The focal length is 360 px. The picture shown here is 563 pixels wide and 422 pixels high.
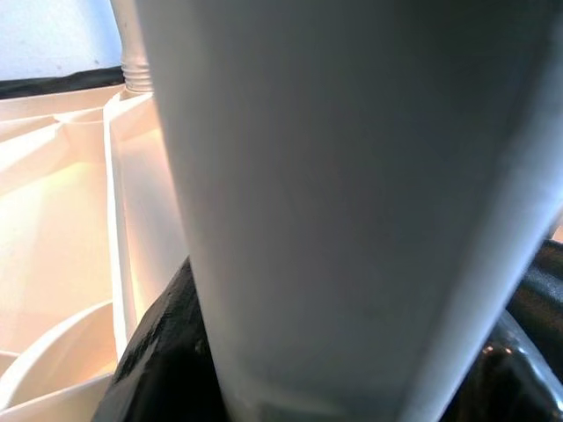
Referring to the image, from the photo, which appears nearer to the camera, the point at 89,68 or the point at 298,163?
the point at 298,163

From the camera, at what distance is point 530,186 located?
49mm

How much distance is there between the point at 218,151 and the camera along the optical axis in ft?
0.17

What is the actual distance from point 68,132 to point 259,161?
0.883 feet

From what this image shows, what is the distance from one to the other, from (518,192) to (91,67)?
20.85 inches

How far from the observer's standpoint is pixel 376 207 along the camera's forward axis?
0.156ft

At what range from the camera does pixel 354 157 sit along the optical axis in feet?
0.15

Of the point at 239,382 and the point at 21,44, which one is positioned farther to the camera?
the point at 21,44

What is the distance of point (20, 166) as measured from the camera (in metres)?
0.23

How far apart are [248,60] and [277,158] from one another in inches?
0.52

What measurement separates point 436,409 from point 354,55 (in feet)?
0.20

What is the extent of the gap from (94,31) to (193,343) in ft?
1.66

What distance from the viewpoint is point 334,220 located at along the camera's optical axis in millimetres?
49

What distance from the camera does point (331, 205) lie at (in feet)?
0.16

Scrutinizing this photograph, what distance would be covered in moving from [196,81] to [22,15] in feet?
1.64

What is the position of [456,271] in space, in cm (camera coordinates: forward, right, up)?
(5.2, 2.6, -1.0)

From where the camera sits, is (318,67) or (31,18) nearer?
(318,67)

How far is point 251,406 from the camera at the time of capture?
0.198 ft

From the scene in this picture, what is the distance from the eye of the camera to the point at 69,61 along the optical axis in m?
0.45

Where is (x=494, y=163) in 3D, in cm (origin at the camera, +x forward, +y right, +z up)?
(4.6, 2.7, 0.5)

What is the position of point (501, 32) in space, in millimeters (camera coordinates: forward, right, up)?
(40, 24, 19)
